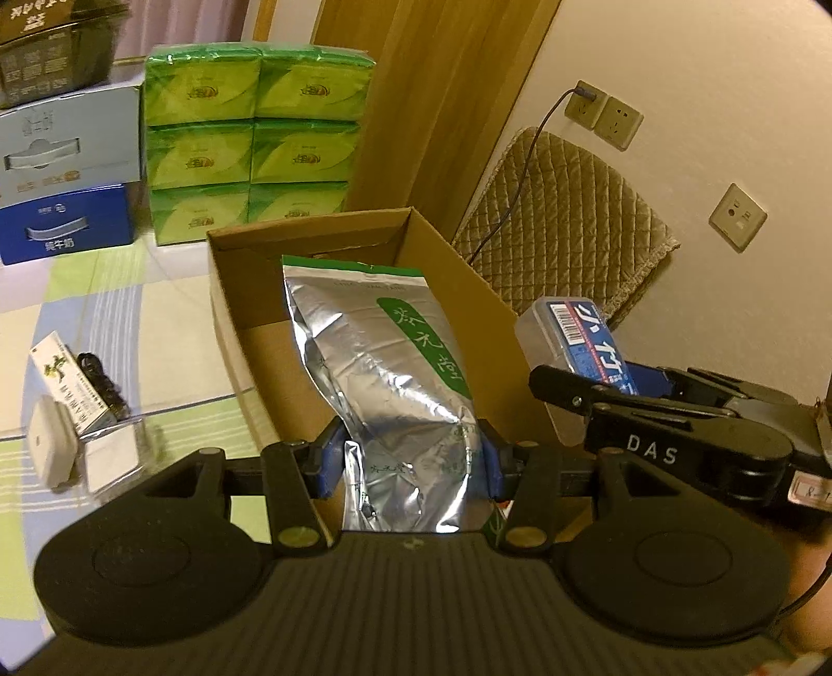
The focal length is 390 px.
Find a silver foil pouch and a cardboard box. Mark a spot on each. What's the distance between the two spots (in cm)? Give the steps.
Silver foil pouch: pixel (374, 339), depth ≈ 14.0 cm
Cardboard box: pixel (281, 404), depth ≈ 34.2 cm
Offset in the image plane ≈ 12.6 cm
Depth offset = 34.2 − 14.0 = 20.2 cm
Distance = √(offset in the image plane² + depth offset²) = √(12.6² + 20.2²) = 23.8 cm
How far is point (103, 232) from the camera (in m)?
0.369
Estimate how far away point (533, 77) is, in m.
0.721
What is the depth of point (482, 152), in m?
0.867
